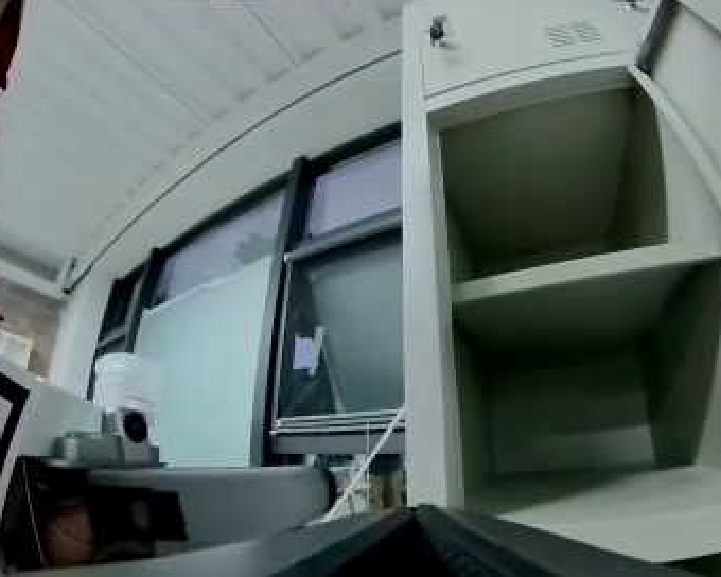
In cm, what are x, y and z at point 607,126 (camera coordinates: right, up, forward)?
(31.8, 23.6, 34.2)

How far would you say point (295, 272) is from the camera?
5.075 feet

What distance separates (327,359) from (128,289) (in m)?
2.981

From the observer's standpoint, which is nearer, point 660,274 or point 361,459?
point 660,274

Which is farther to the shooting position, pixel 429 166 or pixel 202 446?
pixel 202 446

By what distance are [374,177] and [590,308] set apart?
154.1 centimetres

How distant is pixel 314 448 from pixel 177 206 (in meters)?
2.155

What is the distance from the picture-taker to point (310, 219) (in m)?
1.806

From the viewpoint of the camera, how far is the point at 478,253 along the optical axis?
25.06 inches

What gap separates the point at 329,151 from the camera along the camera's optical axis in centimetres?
188.3

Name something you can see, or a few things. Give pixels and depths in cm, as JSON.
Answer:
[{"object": "grey metal locker", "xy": [584, 287], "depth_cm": 25.8}]

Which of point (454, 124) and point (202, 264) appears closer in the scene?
point (454, 124)

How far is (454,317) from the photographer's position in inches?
12.91

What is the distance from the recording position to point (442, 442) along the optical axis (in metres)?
0.197

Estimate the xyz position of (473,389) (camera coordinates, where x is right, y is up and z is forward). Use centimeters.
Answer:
(16.1, -14.3, 42.1)

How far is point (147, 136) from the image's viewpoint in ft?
6.921

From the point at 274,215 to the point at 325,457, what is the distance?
4.748 feet

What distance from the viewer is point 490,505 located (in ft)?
0.710
